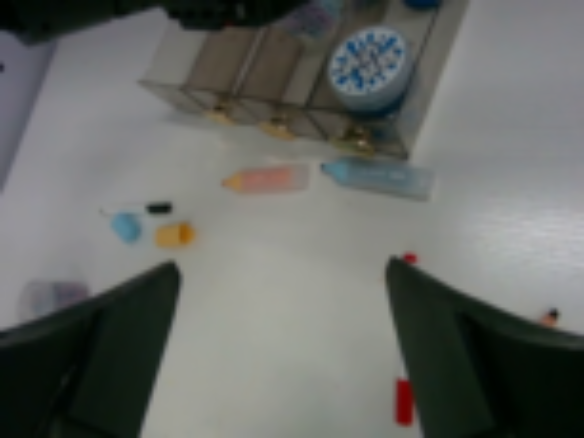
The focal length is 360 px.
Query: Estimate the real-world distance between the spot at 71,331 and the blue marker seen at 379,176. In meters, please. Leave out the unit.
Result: 0.263
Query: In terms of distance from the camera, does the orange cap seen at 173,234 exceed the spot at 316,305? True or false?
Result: True.
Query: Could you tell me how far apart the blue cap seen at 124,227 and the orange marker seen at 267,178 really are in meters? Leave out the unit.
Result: 0.203
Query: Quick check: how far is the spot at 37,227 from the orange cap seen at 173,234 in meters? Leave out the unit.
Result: 0.321
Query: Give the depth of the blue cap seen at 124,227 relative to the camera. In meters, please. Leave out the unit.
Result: 0.437
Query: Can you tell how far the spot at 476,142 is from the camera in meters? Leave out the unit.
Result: 0.285
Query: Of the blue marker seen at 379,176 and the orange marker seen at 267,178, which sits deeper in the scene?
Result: orange marker
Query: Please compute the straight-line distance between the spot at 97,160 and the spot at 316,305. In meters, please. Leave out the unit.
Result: 0.414
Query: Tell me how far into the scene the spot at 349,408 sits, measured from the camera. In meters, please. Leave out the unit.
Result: 0.279
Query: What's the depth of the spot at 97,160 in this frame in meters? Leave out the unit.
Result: 0.531
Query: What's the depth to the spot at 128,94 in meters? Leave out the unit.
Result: 0.538
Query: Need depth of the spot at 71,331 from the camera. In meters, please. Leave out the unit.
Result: 0.079
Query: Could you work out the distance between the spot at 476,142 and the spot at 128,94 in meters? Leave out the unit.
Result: 0.486
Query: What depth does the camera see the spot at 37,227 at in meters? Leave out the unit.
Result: 0.563
